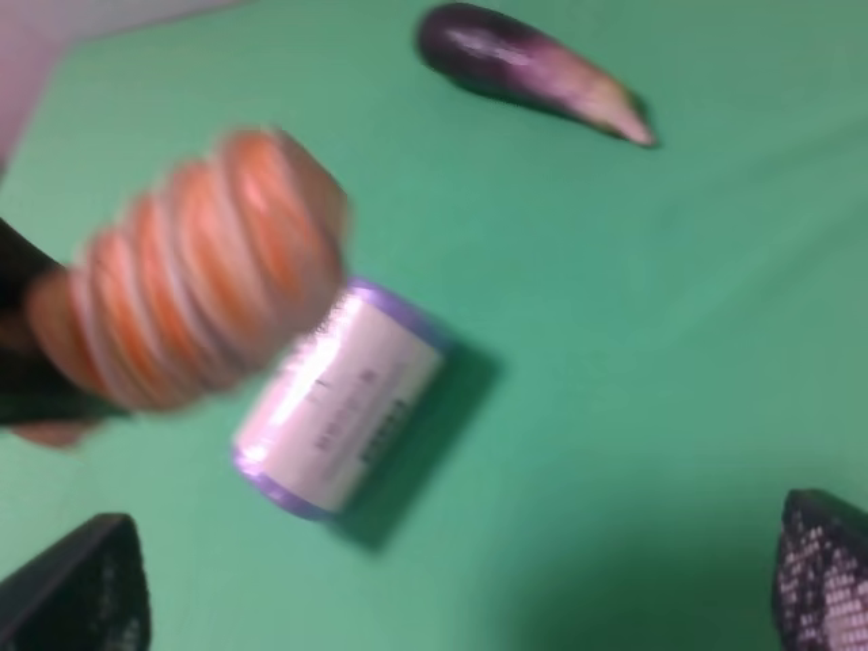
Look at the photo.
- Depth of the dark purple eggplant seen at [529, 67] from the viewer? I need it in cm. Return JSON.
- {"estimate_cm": 45.4}
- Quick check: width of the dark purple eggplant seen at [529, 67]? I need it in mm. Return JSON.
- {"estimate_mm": 38}
